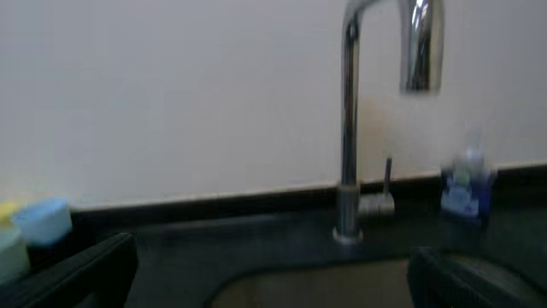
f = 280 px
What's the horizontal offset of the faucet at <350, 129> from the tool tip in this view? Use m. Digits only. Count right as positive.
+0.110
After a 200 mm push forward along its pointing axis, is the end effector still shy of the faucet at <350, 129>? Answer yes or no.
yes
